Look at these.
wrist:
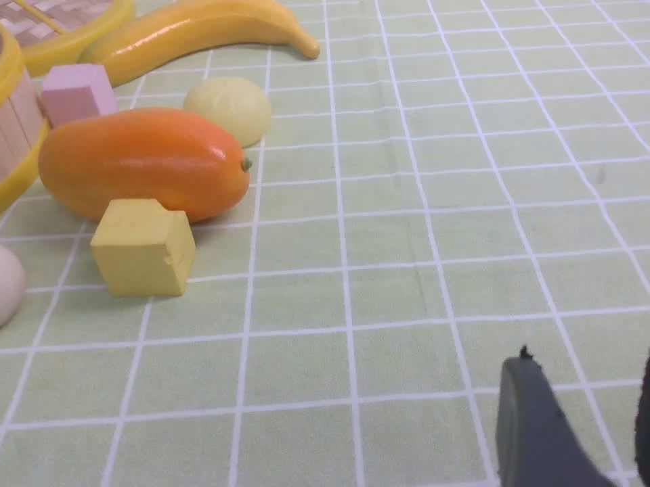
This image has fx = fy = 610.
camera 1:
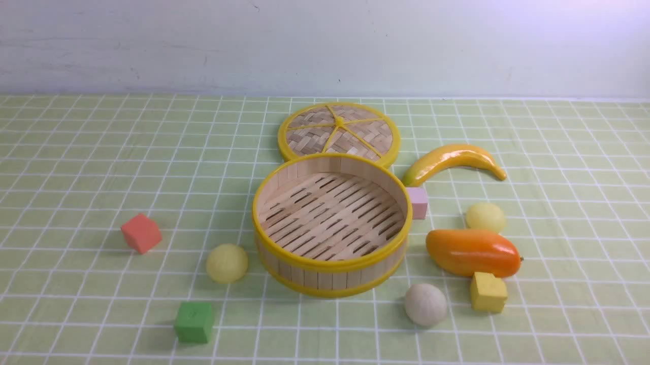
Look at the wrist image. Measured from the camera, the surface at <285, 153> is 396 millimeters away.
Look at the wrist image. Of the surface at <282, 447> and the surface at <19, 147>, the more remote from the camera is the surface at <19, 147>.
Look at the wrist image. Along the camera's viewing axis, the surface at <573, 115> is 405 millimeters out.
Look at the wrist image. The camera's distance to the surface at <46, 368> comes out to 278 millimeters.
